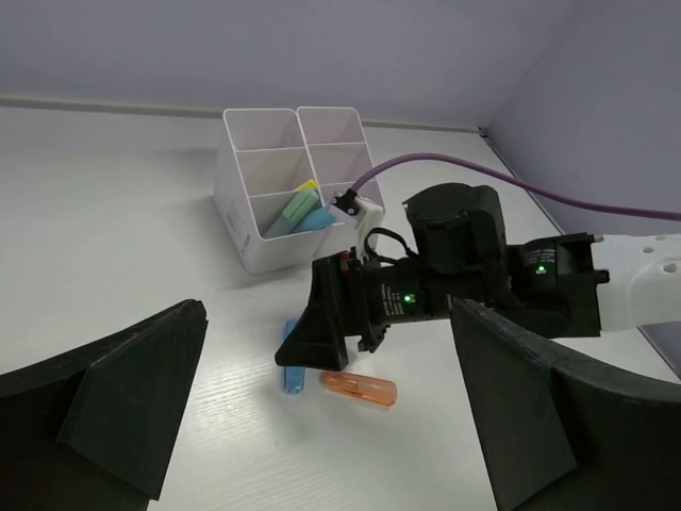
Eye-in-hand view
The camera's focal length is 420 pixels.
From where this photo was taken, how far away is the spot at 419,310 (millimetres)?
about 352 mm

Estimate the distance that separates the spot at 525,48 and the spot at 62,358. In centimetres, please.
about 99.9 cm

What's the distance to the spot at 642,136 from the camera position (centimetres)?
about 74.0 cm

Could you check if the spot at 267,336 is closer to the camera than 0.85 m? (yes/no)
yes

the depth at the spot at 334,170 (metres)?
about 0.585 m

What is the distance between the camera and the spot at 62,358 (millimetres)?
about 92 mm

